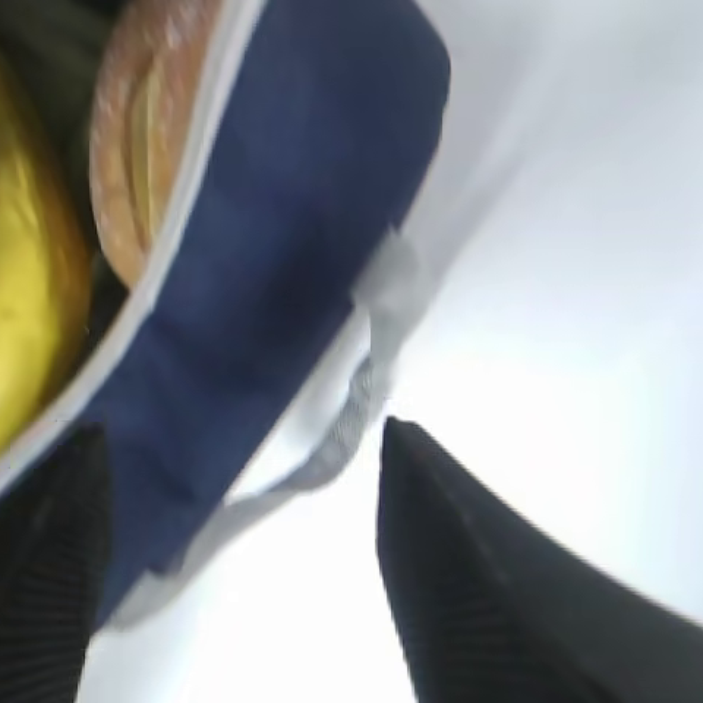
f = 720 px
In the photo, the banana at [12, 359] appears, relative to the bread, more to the left.
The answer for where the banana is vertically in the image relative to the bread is down.
